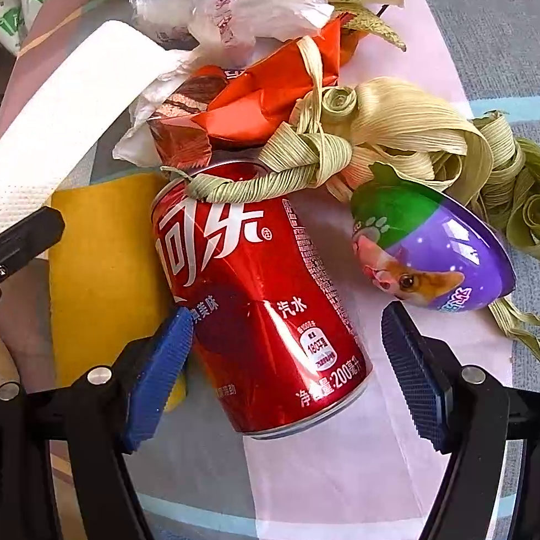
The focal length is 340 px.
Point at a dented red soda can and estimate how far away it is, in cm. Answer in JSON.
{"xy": [280, 354], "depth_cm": 9.6}
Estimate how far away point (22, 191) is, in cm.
12.0
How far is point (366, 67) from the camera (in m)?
0.16
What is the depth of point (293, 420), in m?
0.09
